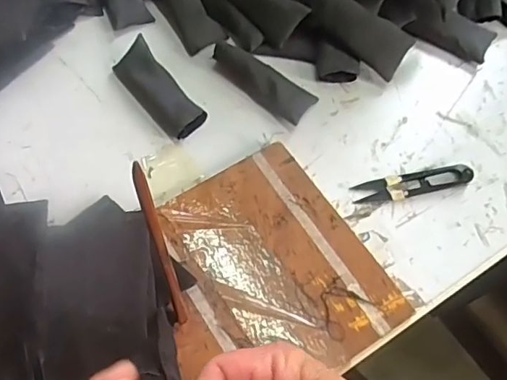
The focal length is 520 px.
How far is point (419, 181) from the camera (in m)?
0.433
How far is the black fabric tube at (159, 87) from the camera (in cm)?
47.9
